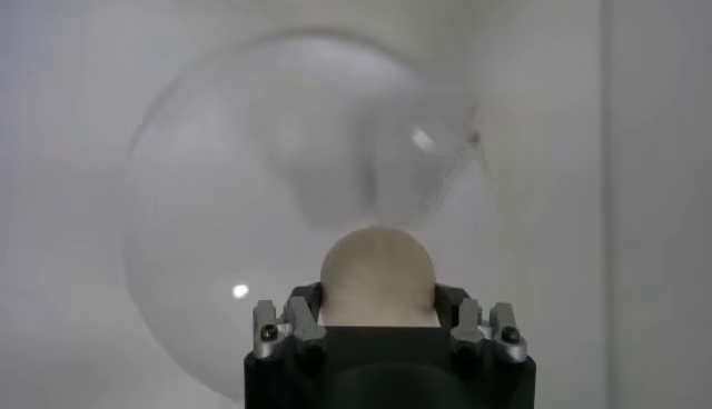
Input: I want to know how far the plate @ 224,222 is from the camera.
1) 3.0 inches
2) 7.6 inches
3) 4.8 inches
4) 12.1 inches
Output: 4
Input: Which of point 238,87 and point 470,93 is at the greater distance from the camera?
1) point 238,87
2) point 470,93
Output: 2
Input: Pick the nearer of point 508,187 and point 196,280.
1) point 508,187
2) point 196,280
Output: 2
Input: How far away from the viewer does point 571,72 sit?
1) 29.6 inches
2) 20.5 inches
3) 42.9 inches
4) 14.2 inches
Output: 4
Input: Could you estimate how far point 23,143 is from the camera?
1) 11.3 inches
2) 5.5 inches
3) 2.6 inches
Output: 1
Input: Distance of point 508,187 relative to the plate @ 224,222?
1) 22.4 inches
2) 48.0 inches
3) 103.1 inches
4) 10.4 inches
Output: 4
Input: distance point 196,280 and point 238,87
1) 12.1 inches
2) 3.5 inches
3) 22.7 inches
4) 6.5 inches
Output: 4
